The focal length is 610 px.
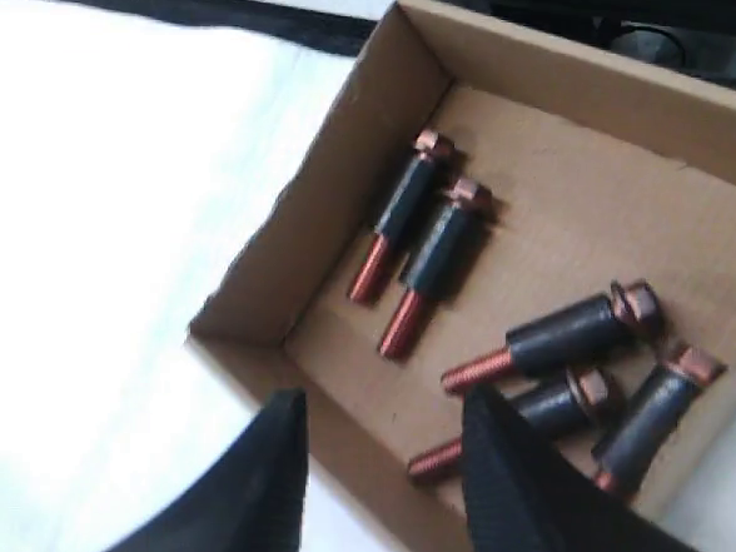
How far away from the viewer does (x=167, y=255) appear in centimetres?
33.1

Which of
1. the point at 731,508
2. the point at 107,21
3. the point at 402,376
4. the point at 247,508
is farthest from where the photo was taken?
the point at 107,21

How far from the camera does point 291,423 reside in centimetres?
10.6

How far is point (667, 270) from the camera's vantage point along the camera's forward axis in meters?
0.199

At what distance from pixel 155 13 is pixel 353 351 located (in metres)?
0.299

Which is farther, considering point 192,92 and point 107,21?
point 107,21

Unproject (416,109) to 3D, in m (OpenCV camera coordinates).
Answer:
(0.020, -0.067, 0.246)

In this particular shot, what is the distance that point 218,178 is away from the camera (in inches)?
12.83

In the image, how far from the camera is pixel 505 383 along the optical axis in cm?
21.6

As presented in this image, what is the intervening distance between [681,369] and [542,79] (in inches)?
4.07

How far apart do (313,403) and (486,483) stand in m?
0.144

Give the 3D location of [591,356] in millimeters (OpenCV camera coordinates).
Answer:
(72, 26, 200)

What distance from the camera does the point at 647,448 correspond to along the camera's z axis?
0.173m

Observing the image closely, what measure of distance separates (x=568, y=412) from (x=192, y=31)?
31.8 centimetres

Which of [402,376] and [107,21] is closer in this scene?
[402,376]

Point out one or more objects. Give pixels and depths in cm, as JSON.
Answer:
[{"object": "cardboard box", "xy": [324, 210], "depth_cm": 24.3}]

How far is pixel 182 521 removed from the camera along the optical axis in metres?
0.078

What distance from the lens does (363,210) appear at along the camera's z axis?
256 mm
